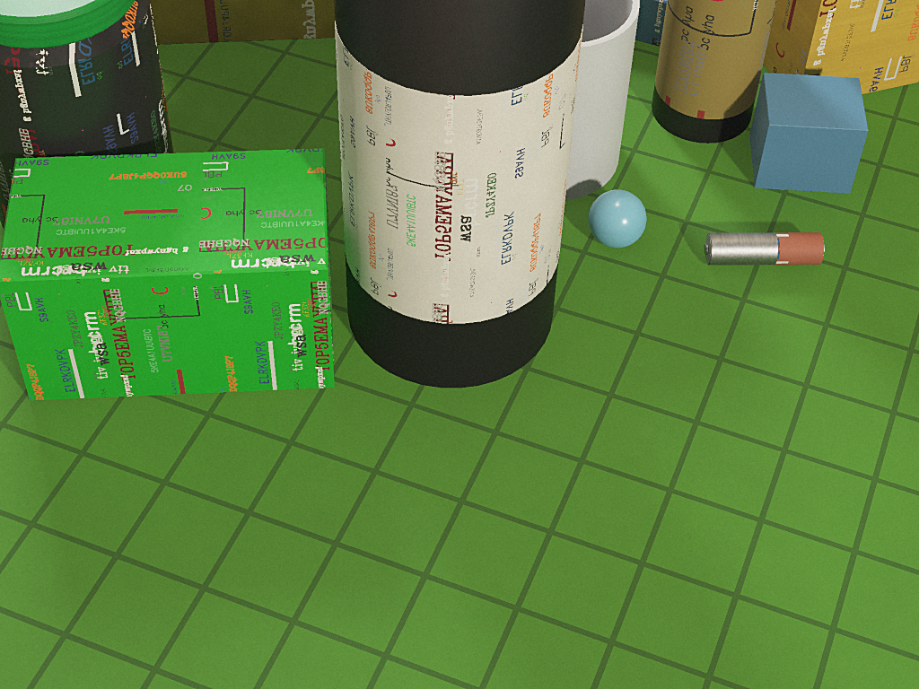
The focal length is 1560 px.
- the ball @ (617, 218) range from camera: 68 cm
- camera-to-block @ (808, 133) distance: 70 cm
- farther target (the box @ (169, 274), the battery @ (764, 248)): the battery
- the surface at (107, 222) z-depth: 60 cm
